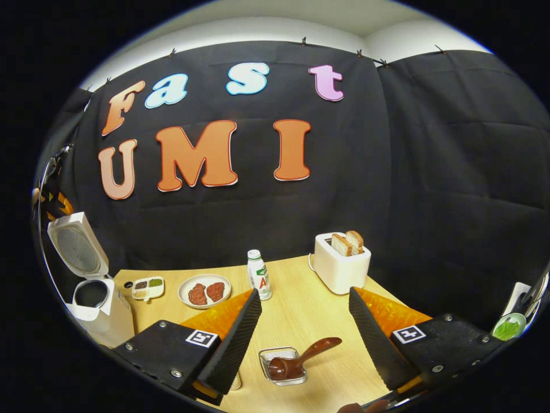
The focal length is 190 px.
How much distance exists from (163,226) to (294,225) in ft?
2.105

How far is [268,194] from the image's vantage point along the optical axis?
0.809 metres

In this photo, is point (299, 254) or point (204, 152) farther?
point (299, 254)

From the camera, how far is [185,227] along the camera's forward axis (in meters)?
0.778

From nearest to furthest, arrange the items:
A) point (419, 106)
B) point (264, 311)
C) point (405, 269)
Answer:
point (264, 311)
point (419, 106)
point (405, 269)

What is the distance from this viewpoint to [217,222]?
799mm

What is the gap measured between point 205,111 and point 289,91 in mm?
394

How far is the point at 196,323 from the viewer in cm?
8.3

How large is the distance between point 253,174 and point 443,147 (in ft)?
2.845

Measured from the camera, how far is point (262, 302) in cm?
52.1

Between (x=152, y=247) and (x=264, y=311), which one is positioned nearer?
(x=264, y=311)

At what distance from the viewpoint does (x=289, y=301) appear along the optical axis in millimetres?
511

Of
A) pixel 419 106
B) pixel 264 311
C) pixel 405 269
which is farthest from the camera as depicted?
pixel 405 269

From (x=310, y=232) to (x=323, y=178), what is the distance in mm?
309

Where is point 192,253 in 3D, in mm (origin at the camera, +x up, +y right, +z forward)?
(-257, -414, 812)

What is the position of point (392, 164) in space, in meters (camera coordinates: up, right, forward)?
(0.264, 0.616, 0.805)

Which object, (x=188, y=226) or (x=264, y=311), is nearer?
(x=264, y=311)

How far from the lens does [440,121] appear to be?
1.537 ft

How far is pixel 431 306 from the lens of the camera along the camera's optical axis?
51.9cm

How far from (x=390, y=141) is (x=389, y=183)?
26.9 cm

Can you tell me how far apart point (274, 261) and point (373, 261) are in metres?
0.611

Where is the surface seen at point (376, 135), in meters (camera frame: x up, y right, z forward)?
(0.434, 0.522, 0.789)

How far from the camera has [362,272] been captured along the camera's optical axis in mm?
470
